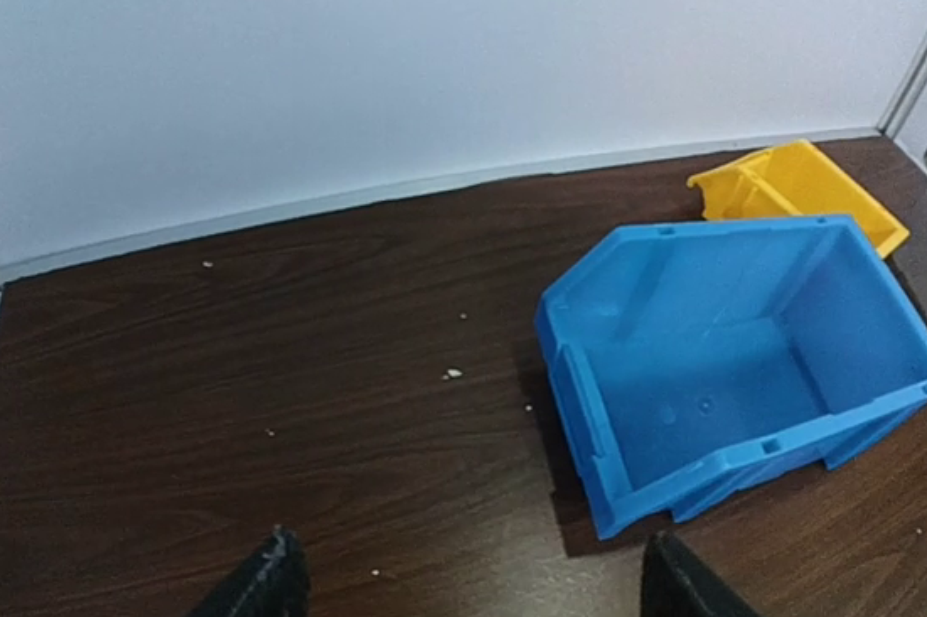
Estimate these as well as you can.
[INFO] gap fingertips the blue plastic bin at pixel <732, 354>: 14 inches
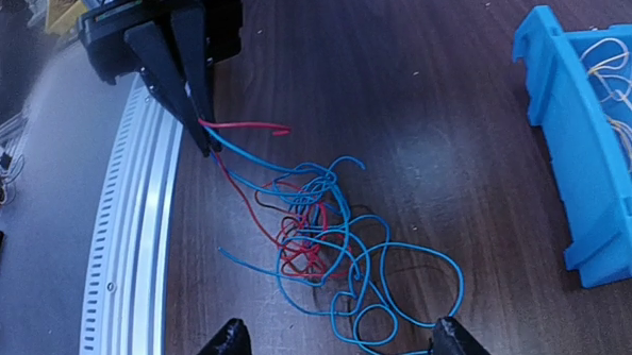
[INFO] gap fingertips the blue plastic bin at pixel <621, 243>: 7 inches
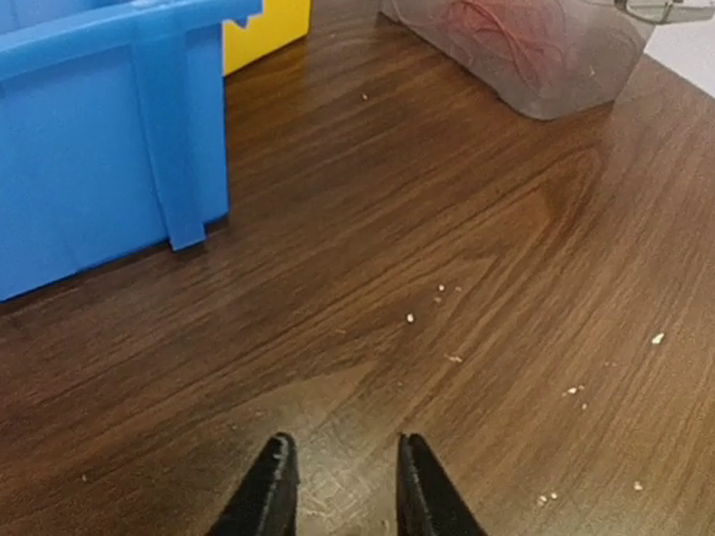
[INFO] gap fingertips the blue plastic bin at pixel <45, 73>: 5 inches
